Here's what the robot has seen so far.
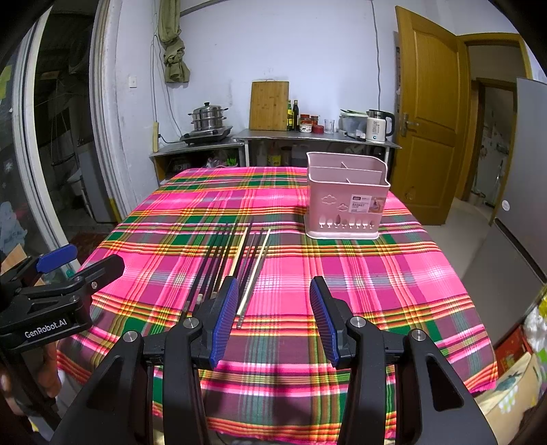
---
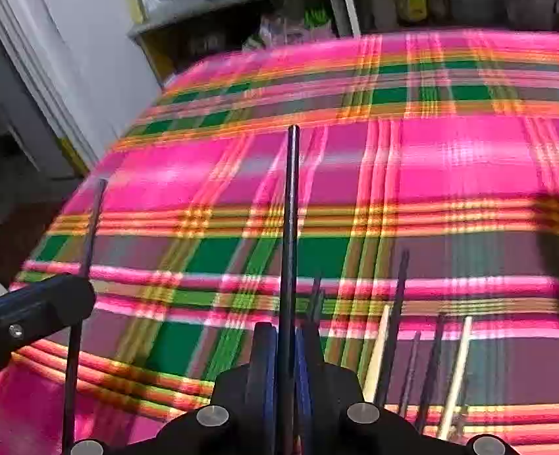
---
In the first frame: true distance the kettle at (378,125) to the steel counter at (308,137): 50.5 cm
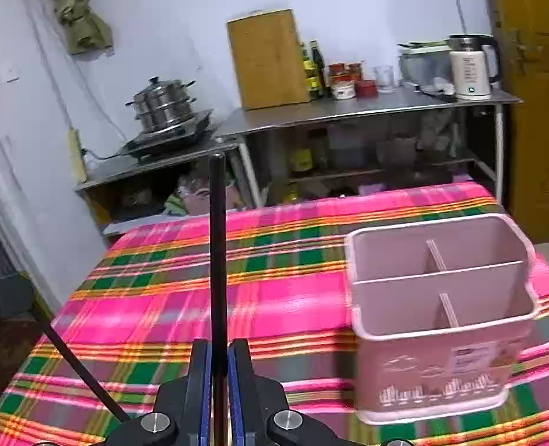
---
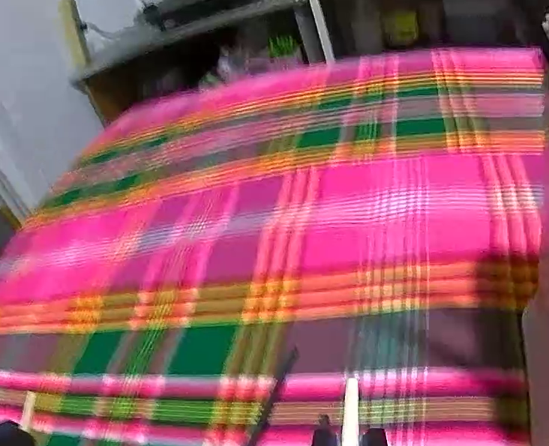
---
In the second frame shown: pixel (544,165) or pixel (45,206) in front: Pixel (544,165)
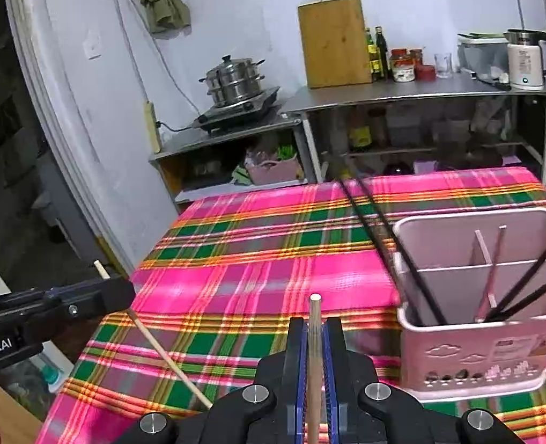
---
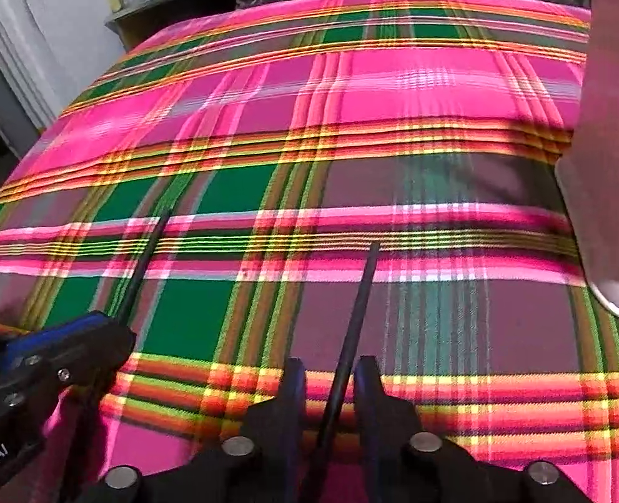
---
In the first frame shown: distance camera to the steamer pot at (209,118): 134.8 cm
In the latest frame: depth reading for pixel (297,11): 39.7 cm
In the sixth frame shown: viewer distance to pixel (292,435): 7.9 cm
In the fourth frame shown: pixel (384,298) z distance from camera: 22.6 cm
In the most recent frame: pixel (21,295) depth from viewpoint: 19.1 cm
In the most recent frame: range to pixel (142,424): 12.8 cm
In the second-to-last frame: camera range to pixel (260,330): 38.9 cm
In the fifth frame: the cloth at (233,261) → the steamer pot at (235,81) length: 107.4 cm
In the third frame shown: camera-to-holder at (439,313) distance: 26.0 cm
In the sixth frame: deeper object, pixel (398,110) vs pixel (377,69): Pixel (377,69)
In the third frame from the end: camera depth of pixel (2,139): 110.9 cm
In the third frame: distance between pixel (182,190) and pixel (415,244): 124.4 cm
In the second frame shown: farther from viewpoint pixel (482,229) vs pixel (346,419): Pixel (482,229)
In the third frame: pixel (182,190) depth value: 142.9 cm
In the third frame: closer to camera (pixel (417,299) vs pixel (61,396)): Pixel (417,299)
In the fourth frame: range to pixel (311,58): 115.9 cm
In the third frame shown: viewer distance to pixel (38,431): 30.5 cm
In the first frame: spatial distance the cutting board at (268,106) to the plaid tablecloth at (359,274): 163.2 cm
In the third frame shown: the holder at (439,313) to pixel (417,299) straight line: 2.2 cm
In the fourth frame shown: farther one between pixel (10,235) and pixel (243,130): Pixel (10,235)
